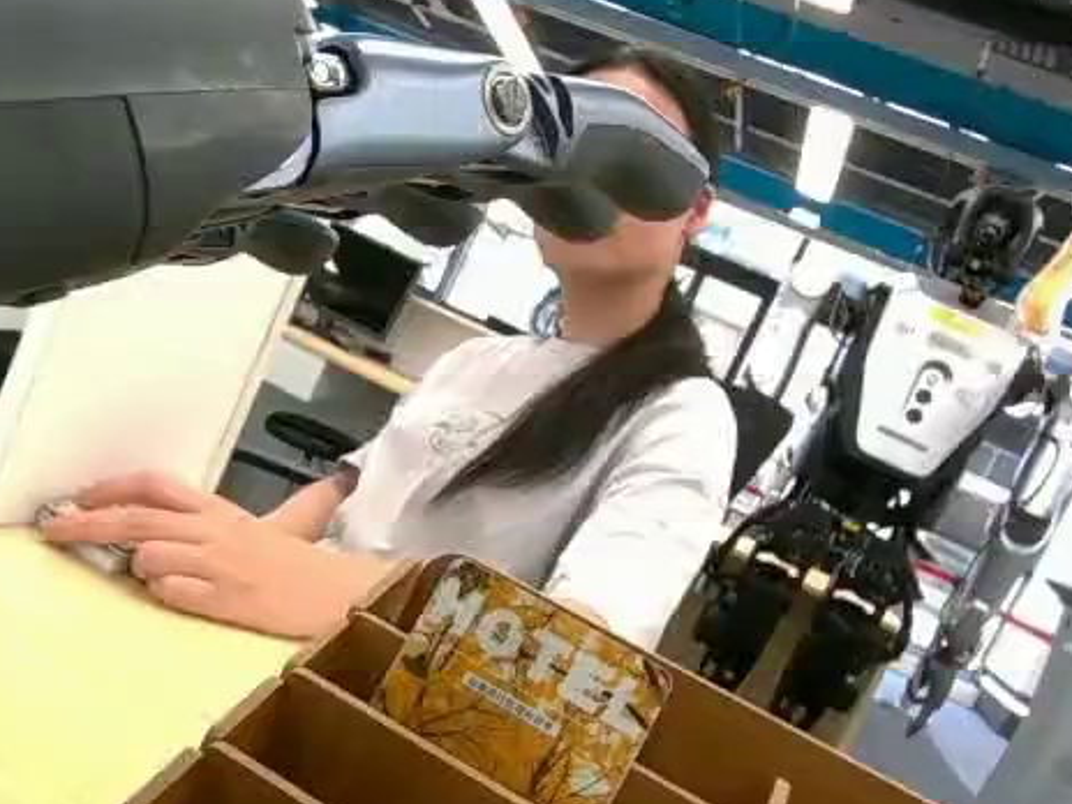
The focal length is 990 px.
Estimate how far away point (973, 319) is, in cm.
173.7
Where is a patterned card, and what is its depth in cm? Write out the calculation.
Position in the image: (511, 685)
Opposite edges: (412, 631), (636, 755)
Size in pixels = √((636 − 412)² + (755 − 631)²) = 256 px
Physical size ≈ 5.4 cm
Distance = focal length × physical size ÷ size in pixels = 990 × 5.4 ÷ 256 = 20.9 cm
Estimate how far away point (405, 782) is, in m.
0.194
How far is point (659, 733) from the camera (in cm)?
22.5
